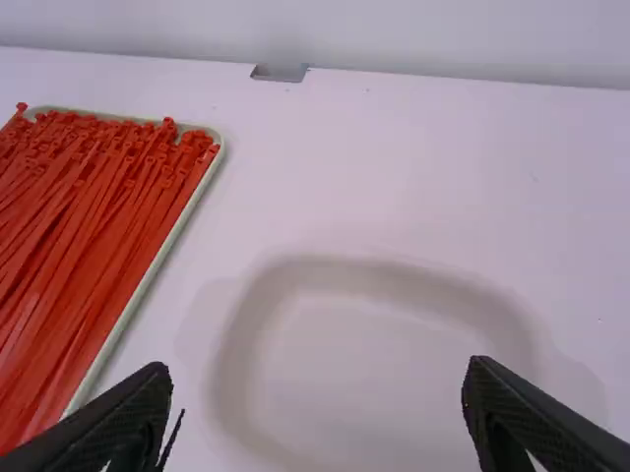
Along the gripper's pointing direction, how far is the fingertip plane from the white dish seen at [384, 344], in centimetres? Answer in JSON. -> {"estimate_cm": 13}
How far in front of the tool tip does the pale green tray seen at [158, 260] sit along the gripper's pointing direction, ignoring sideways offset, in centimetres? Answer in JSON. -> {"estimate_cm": 20}
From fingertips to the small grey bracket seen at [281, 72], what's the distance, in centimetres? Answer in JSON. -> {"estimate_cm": 44}
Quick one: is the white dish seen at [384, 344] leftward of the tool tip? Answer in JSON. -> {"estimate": false}
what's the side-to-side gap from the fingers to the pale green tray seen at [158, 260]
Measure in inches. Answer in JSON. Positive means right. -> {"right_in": -5}
